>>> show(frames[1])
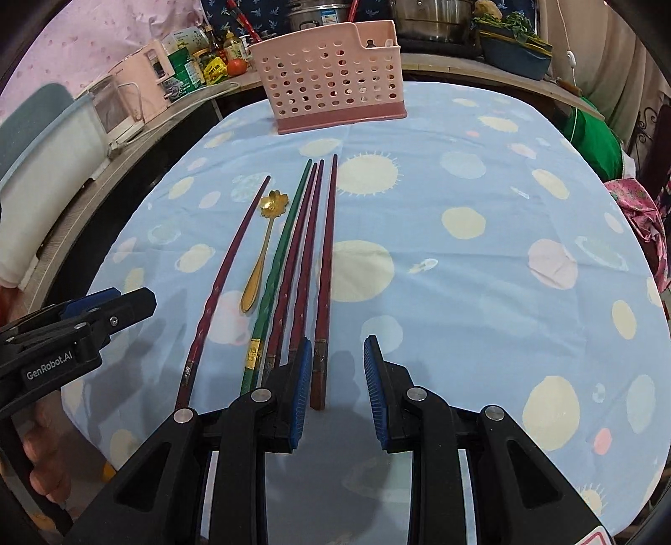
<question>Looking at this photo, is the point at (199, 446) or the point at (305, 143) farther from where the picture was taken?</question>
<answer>point at (305, 143)</answer>
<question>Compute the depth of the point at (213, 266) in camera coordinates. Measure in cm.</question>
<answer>20.2</answer>
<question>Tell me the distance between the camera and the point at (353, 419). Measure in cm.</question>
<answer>12.4</answer>
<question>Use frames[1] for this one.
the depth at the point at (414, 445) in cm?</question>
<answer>6.4</answer>
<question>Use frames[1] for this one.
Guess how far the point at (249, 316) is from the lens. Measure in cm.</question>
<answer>17.0</answer>
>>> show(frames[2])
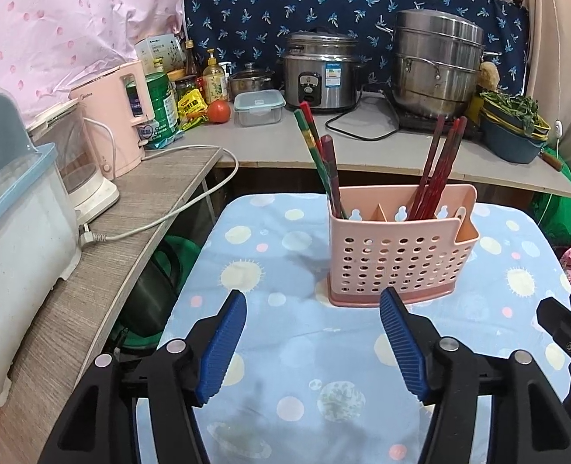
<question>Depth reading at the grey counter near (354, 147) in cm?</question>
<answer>60.4</answer>
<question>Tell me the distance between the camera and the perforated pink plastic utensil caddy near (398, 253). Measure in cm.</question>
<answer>26.8</answer>
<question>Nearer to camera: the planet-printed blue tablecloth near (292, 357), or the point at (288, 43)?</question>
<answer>planet-printed blue tablecloth near (292, 357)</answer>
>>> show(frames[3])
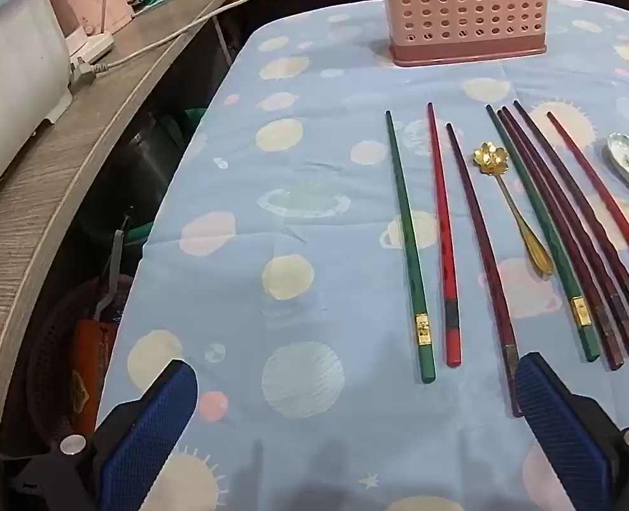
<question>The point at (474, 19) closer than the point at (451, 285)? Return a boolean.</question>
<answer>false</answer>
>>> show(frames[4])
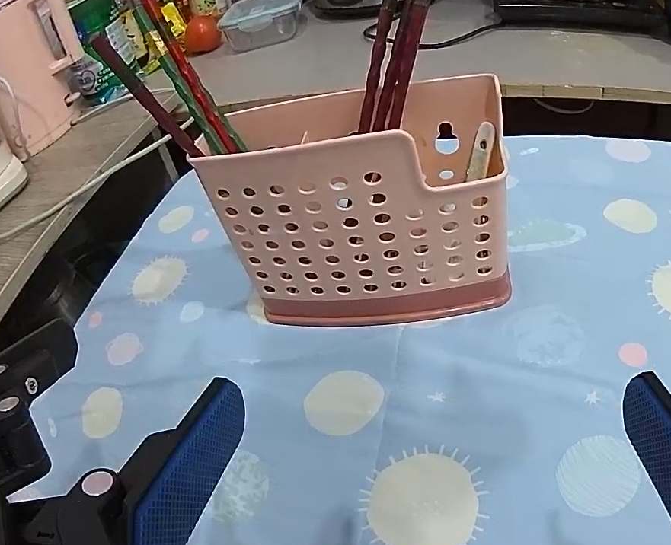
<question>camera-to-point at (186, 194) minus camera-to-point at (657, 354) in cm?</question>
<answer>29.2</answer>
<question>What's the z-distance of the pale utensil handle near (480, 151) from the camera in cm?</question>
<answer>28.5</answer>
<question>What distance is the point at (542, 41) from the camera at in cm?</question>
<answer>56.0</answer>
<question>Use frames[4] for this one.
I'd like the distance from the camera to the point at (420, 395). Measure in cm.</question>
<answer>28.2</answer>
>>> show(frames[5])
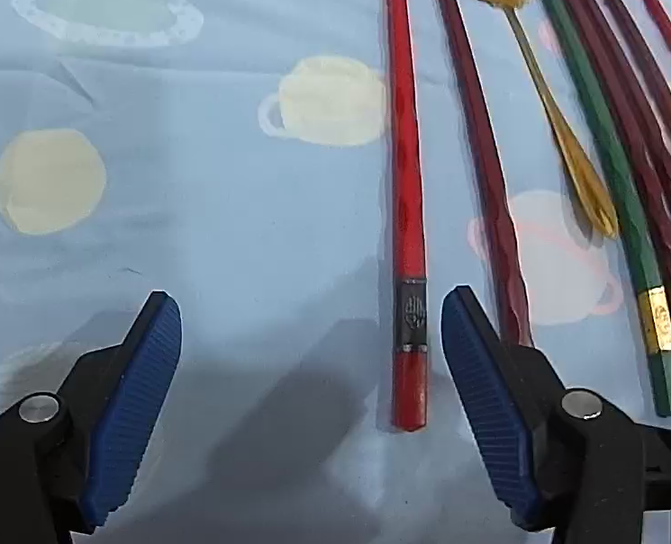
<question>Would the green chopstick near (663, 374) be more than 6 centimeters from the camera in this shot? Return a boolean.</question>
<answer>true</answer>
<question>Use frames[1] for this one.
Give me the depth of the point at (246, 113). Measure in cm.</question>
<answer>44.0</answer>
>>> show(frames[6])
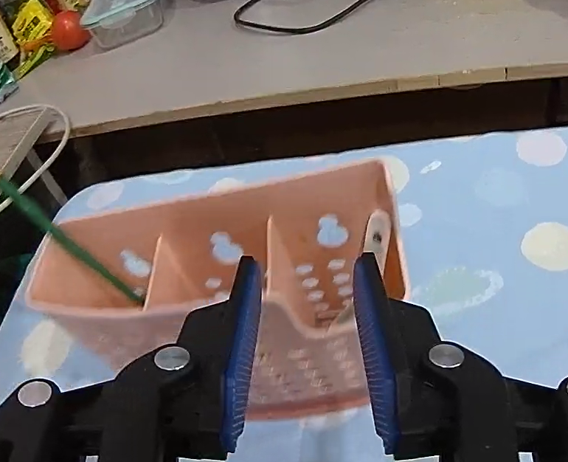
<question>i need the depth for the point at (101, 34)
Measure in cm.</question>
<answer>64.7</answer>
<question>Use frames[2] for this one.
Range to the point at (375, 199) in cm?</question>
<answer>29.8</answer>
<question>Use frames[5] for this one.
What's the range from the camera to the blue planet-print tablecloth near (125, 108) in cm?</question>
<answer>15.3</answer>
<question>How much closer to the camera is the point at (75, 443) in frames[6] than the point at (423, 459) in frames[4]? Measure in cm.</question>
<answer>18.1</answer>
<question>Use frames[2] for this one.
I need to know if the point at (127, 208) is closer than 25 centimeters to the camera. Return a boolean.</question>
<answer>false</answer>
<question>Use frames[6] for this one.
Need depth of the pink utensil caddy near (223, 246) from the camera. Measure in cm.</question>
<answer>25.0</answer>
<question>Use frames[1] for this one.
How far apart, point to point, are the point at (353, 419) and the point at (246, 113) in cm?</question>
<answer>56.8</answer>
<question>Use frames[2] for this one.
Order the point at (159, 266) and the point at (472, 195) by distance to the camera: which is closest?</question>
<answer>point at (472, 195)</answer>
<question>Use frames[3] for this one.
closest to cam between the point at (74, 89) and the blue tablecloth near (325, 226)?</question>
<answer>blue tablecloth near (325, 226)</answer>
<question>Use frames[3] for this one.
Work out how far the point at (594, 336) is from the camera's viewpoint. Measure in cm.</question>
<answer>17.6</answer>
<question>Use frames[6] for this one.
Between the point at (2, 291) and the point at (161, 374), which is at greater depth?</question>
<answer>point at (2, 291)</answer>
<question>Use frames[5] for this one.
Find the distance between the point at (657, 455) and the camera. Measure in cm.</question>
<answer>7.5</answer>
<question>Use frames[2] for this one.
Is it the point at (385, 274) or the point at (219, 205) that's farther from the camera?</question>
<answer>point at (219, 205)</answer>
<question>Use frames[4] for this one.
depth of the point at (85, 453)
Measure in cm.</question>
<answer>31.4</answer>
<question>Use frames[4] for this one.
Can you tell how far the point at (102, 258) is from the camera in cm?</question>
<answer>67.4</answer>
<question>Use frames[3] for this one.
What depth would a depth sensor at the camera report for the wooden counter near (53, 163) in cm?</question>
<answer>31.3</answer>
